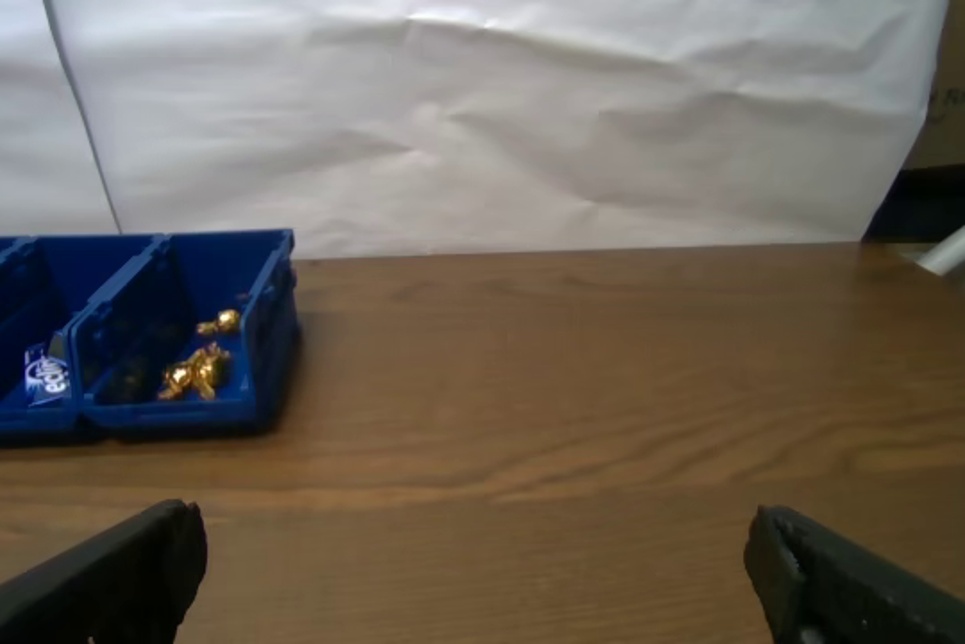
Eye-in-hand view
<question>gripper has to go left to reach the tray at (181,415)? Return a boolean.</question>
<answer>True</answer>
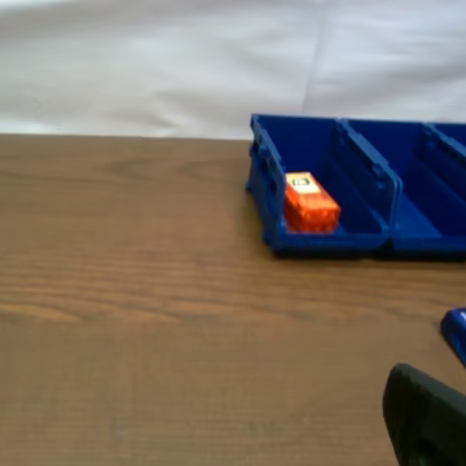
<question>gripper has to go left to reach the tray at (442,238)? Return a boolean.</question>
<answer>False</answer>
